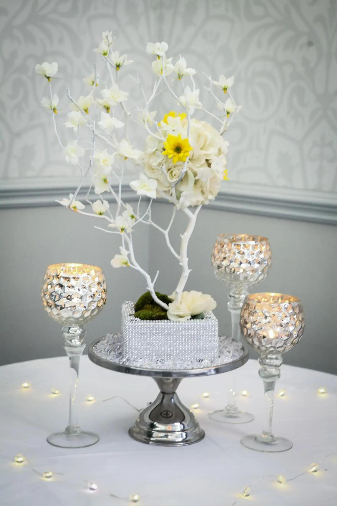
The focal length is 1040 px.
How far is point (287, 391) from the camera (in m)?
2.331
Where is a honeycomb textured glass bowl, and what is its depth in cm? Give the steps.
Location: (272, 322)
Edges: (240, 315), (303, 327)
Size in pixels = sqrt((303 - 240)^2 + (327 - 315)^2) = 64 px
True size ≈ 12.0 cm
Depth = focal length * true size / size in pixels = 1040 * 12.0 / 64 = 195.0 cm
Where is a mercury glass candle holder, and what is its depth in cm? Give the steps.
Location: (239, 277)
Edges: (230, 422), (242, 233)
Size in pixels = sqrt((242 - 230)^2 + (422 - 233)^2) = 189 px
True size ≈ 41.5 cm
Depth = focal length * true size / size in pixels = 1040 * 41.5 / 189 = 228.4 cm
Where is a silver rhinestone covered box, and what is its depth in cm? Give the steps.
Location: (169, 337)
Edges: (123, 333), (218, 342)
Size in pixels = sqrt((218 - 123)^2 + (342 - 333)^2) = 95 px
True size ≈ 18.6 cm
Depth = focal length * true size / size in pixels = 1040 * 18.6 / 95 = 203.6 cm
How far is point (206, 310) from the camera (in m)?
2.095
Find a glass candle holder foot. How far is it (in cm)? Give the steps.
Location: (266, 444)
Edges: (240, 441), (292, 446)
Size in pixels = sqrt((292 - 240)^2 + (446 - 441)^2) = 52 px
True size ≈ 10.1 cm
Depth = focal length * true size / size in pixels = 1040 * 10.1 / 52 = 202.0 cm
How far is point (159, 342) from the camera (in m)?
2.021
